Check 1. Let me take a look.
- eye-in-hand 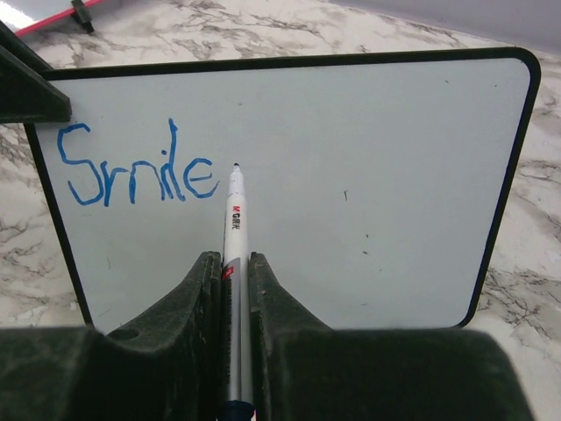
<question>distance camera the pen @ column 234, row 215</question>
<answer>15.9 centimetres.</answer>
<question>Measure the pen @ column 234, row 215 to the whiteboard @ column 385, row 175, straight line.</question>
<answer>13.0 centimetres.</answer>
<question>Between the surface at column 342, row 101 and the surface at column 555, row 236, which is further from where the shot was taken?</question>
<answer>The surface at column 555, row 236.</answer>
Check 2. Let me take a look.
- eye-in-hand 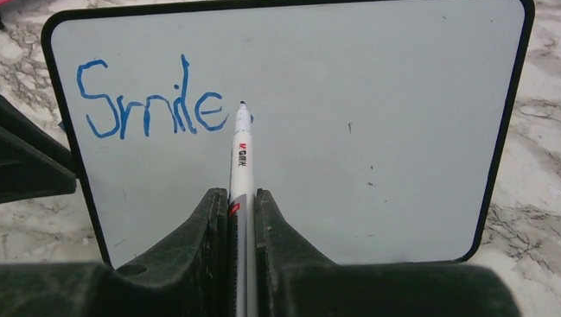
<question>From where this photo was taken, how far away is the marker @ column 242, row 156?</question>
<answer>15.6 centimetres.</answer>
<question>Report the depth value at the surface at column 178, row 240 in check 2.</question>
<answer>9.2 centimetres.</answer>
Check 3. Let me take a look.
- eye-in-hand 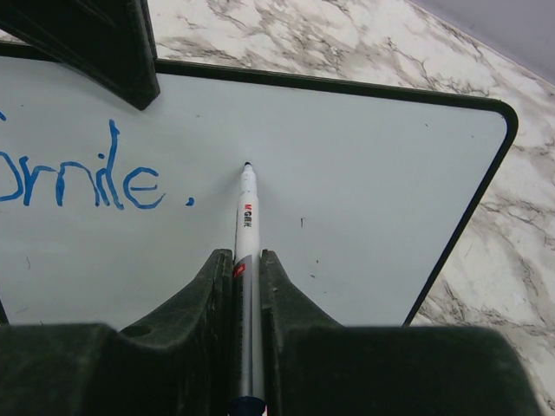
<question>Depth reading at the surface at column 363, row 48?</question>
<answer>46.5 centimetres.</answer>
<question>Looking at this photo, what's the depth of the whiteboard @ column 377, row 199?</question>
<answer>22.4 centimetres.</answer>
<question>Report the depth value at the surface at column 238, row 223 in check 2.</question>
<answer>10.8 centimetres.</answer>
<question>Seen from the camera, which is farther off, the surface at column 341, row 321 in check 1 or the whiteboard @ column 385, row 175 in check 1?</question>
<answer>The surface at column 341, row 321 in check 1.</answer>
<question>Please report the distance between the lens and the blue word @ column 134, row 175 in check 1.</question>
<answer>23.1 centimetres.</answer>
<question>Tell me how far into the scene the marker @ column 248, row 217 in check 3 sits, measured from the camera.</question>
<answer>15.5 centimetres.</answer>
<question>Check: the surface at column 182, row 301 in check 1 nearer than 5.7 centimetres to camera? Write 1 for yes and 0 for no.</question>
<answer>0</answer>
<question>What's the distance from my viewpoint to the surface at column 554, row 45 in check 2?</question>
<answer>49.3 centimetres.</answer>
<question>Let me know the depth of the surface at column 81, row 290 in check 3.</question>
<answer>23.6 centimetres.</answer>
